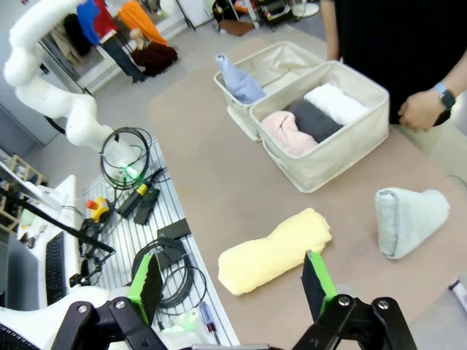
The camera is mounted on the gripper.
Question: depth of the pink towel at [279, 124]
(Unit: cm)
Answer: 62.2 cm

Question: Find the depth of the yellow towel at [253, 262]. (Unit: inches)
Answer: 19.4 in

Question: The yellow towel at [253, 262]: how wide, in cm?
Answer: 7.9 cm

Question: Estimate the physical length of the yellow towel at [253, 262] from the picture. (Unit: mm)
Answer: 240 mm

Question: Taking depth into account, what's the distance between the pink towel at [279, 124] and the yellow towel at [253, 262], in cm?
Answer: 32.9 cm

